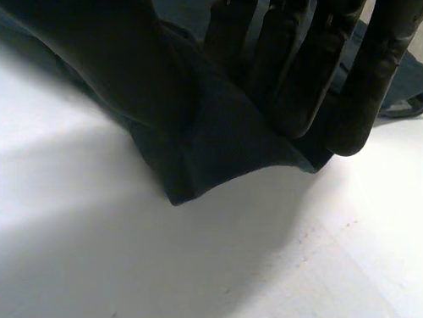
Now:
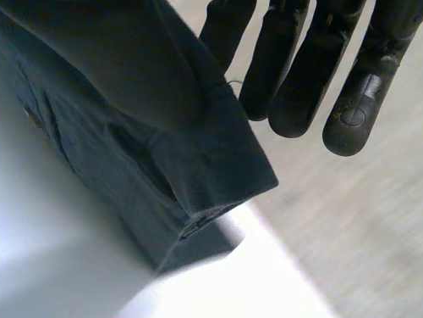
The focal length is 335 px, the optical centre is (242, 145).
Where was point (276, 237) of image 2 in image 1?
out of view
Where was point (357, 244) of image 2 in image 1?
out of view
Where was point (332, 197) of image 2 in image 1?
out of view
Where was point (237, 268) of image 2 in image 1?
out of view
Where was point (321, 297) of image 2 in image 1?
out of view
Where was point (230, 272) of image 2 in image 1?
out of view
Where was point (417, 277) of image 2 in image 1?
out of view
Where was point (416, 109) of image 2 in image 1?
out of view
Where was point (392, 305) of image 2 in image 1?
out of view
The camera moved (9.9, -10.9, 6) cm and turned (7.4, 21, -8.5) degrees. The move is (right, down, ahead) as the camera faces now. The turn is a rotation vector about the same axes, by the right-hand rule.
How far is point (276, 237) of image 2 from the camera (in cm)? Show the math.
In image 1: out of view, so can't triangulate
Depth ~ 61.1 cm
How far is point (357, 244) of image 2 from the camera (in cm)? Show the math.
In image 1: out of view, so can't triangulate
Depth ~ 56.1 cm
